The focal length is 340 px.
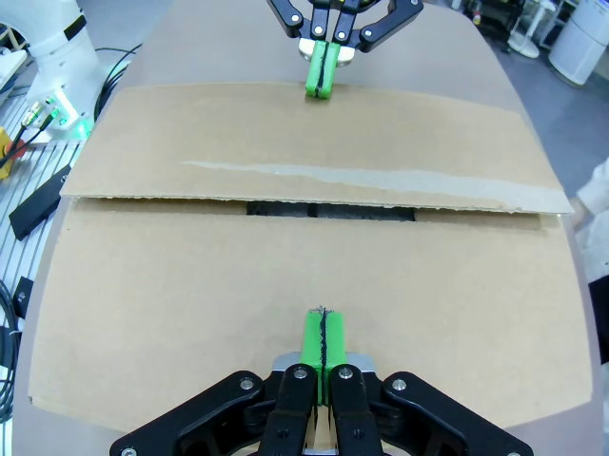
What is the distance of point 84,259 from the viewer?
17.3cm

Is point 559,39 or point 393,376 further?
point 559,39

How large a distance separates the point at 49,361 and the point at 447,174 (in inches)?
10.30

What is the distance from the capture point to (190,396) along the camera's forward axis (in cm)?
14.2

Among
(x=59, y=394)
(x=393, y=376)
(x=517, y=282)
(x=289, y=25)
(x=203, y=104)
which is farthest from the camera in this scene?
(x=203, y=104)

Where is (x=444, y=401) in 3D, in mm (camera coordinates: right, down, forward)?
(39, 46, 82)

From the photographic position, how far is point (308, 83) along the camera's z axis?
21.8 centimetres

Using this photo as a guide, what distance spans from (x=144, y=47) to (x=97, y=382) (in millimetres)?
495

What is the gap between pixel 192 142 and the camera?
0.21m

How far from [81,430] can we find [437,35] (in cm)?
71.3

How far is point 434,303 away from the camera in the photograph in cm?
16.5

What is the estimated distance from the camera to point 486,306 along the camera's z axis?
166 millimetres

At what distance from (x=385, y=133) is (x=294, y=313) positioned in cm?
13.4

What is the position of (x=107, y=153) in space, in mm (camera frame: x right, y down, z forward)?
(-132, -55, 199)

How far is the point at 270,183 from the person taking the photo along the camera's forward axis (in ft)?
0.62

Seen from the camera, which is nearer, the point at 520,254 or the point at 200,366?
the point at 200,366

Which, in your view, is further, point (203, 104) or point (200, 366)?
point (203, 104)

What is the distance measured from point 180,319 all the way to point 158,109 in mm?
157

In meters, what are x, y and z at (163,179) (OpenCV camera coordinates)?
(-0.083, -0.033, 0.188)

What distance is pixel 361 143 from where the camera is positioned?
0.21 meters

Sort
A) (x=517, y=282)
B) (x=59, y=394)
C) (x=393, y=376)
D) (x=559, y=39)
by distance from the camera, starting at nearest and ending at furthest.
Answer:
(x=393, y=376) < (x=59, y=394) < (x=517, y=282) < (x=559, y=39)

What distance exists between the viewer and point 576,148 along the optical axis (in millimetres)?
1755

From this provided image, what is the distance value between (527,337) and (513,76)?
2675 millimetres
